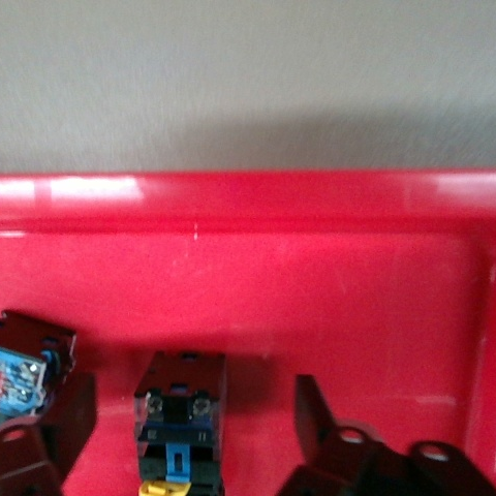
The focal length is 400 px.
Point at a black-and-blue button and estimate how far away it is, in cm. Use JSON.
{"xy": [181, 412], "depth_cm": 13.4}
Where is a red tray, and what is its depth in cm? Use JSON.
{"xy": [196, 196], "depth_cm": 12.3}
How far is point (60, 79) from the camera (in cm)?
14.7
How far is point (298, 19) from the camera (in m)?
0.137
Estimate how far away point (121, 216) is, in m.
0.128
